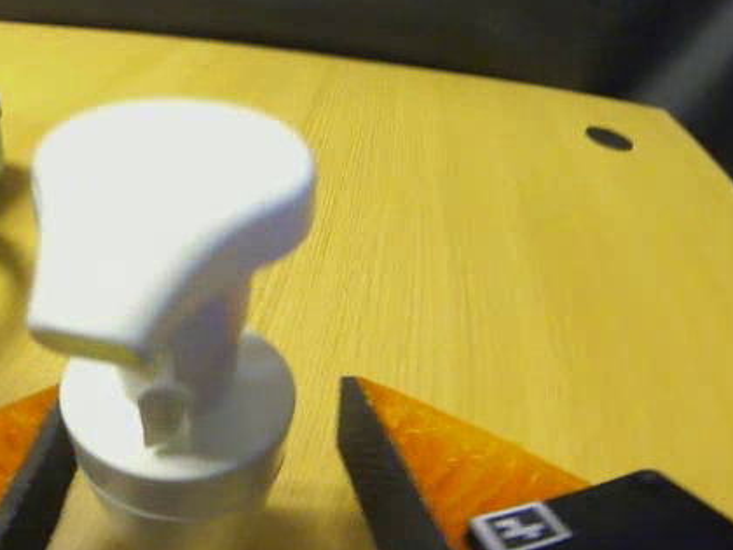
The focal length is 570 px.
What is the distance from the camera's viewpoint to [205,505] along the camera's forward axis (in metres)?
0.117

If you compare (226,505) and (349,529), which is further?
(349,529)

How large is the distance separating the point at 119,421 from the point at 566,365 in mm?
262

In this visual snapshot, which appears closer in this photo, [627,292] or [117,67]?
[627,292]

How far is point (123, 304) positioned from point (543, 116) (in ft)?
2.000

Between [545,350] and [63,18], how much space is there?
72.8 cm

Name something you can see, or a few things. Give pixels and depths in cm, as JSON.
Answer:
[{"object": "white pump bottle", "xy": [177, 412], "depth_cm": 10.0}]

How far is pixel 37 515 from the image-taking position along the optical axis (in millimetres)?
92

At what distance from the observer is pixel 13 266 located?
0.922 feet

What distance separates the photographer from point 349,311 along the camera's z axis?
318mm

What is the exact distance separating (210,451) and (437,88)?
58.0cm

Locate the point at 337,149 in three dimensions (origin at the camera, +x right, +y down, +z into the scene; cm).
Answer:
(-2.3, -11.9, 46.1)

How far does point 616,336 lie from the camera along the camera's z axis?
0.332 metres

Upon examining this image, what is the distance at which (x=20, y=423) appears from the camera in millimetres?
110

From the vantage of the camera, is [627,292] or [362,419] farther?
[627,292]

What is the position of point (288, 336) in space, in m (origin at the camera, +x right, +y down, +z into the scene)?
(-0.040, 0.037, 0.295)

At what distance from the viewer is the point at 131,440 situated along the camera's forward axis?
108mm

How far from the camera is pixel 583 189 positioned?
471mm
